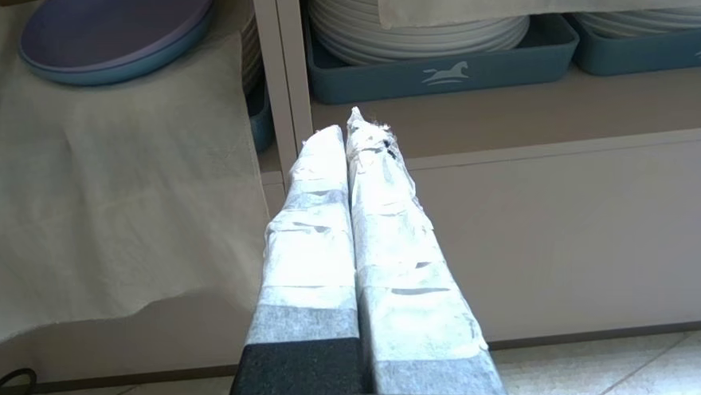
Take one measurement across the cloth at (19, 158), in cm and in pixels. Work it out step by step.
Actual size ≈ 34.5 cm
Opposite edges: (1, 7), (39, 325)
Size in the image = √((39 − 1)² + (325 − 7)²) = 320 px
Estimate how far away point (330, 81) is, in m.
0.486
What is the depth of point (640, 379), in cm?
65.3
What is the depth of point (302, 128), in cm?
41.6
